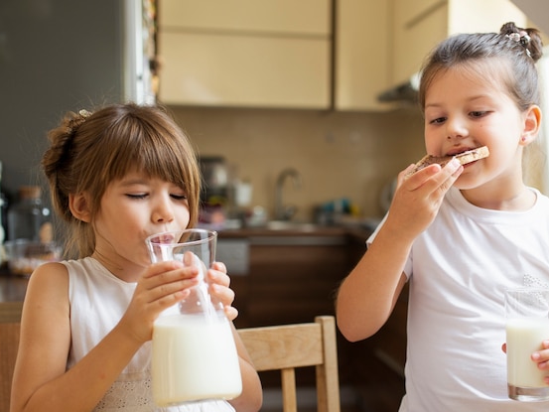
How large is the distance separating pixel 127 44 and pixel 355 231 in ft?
5.21

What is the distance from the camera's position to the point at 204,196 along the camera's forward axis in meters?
1.55

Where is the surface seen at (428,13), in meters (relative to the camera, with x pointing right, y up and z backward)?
(0.78, 0.98, -3.13)

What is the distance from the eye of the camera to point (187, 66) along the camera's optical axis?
3390 millimetres

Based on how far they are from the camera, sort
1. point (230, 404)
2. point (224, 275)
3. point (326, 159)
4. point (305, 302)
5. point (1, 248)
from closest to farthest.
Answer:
point (224, 275), point (230, 404), point (1, 248), point (305, 302), point (326, 159)

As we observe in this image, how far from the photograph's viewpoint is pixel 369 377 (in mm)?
3104

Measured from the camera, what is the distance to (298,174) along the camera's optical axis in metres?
3.79

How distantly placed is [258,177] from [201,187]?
110 inches

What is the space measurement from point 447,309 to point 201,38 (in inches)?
108

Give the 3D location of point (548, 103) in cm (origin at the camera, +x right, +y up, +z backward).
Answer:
(98, 37, -220)

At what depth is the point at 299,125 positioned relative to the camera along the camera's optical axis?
12.5 ft

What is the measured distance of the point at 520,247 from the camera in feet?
3.27

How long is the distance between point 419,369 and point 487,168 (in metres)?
0.34

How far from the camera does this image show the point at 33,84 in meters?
1.81

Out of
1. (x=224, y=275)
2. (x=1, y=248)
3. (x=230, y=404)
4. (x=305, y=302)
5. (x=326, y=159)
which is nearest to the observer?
(x=224, y=275)

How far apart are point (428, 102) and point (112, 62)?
1.16m

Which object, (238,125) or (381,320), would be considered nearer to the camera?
(381,320)

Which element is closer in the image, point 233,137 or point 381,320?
point 381,320

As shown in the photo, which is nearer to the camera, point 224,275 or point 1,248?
point 224,275

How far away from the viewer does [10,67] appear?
179 cm

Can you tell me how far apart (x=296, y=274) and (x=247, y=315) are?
0.33 meters

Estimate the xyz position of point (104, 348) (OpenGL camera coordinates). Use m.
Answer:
(-0.21, -0.17, -0.75)

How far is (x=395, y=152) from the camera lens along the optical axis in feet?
12.8
